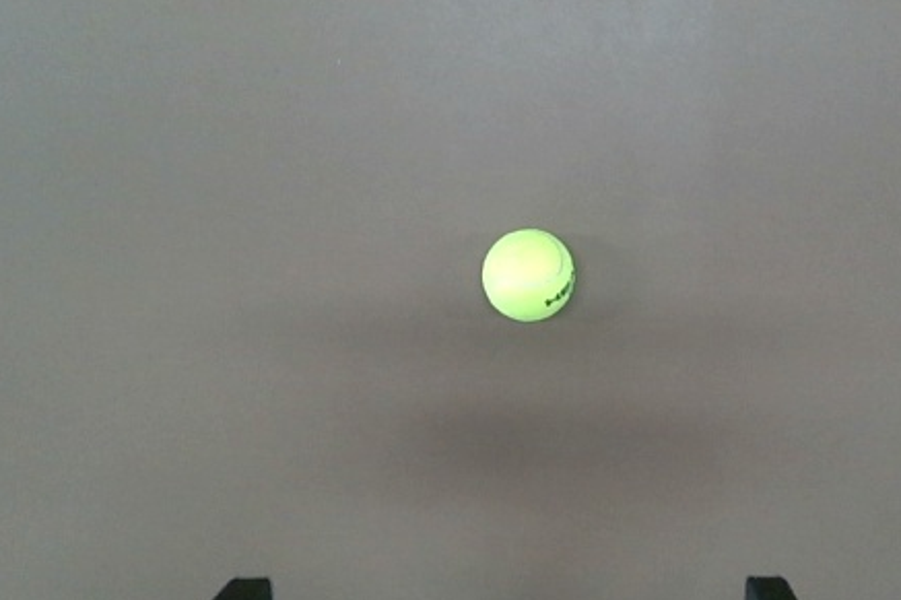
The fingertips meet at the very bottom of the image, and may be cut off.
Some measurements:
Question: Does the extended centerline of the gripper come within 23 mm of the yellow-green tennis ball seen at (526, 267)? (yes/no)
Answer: No.

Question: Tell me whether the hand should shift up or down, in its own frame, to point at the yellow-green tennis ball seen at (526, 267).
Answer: Up.

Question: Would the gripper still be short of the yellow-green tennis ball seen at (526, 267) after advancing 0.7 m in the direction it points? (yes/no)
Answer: No.

